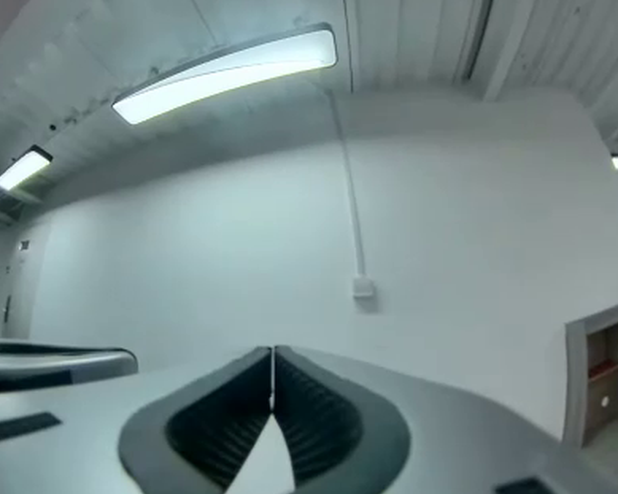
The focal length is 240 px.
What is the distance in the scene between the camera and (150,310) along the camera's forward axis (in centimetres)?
120.4

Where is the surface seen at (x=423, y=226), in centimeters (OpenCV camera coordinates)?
(53.2, -8.9, 107.9)

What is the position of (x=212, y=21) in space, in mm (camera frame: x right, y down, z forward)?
(-443, -1109, 826)

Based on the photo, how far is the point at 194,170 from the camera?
1.404 metres

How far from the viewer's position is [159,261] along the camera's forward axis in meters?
1.276

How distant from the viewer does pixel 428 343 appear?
952mm

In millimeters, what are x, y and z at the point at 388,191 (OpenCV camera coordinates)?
(395, -268, 1151)

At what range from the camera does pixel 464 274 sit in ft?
3.265

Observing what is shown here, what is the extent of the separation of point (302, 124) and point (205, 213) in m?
0.794

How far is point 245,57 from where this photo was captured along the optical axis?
781 mm

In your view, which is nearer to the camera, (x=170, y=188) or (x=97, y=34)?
(x=97, y=34)

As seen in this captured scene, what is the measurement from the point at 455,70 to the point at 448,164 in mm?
711

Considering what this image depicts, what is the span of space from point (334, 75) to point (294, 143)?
0.497 meters

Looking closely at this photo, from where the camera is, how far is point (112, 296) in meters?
1.277

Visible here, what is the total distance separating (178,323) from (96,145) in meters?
1.730

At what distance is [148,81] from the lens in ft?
2.718

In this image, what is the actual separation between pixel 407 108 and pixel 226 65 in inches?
40.89

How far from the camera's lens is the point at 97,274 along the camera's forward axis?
1.350 meters

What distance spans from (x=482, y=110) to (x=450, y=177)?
576 mm

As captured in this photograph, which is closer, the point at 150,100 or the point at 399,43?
the point at 150,100

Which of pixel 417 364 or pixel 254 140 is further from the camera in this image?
pixel 254 140
